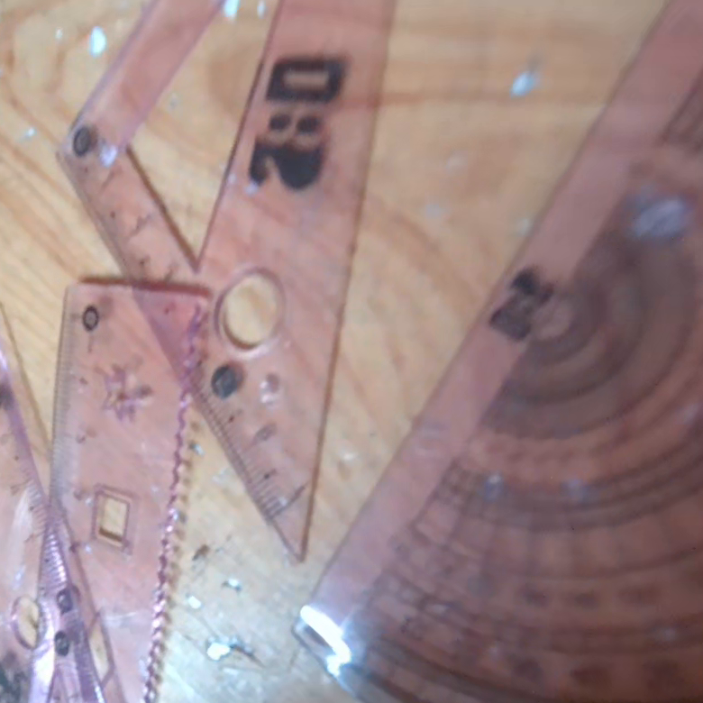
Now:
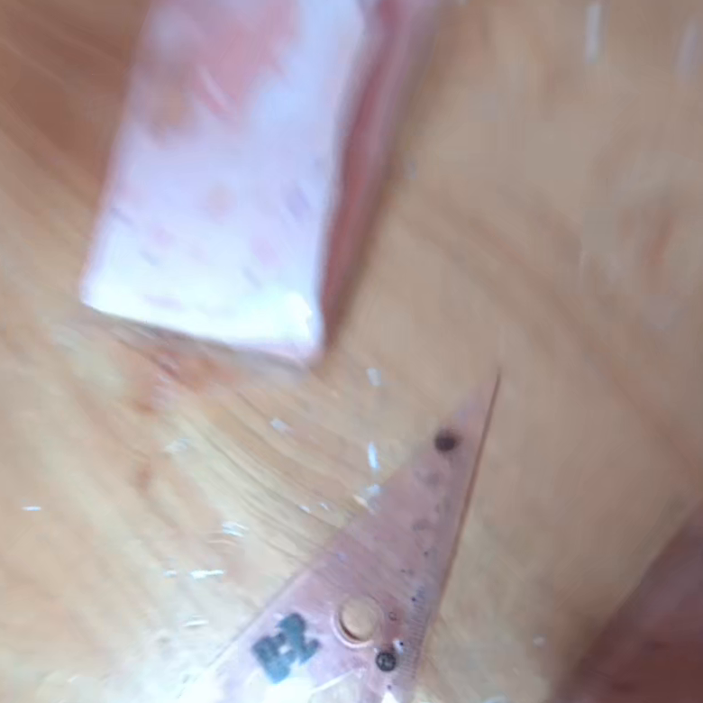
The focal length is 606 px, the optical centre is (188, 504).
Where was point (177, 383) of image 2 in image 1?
out of view
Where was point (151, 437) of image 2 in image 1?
out of view
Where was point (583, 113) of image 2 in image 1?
out of view
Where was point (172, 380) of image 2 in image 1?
out of view
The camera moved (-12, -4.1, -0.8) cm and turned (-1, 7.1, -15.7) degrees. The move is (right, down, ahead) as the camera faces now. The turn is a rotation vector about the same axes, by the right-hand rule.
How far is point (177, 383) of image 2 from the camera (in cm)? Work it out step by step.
In image 1: out of view, so can't triangulate
Depth ≈ 17.5 cm
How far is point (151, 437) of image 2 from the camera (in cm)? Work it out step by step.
In image 1: out of view, so can't triangulate
Depth ≈ 17.8 cm
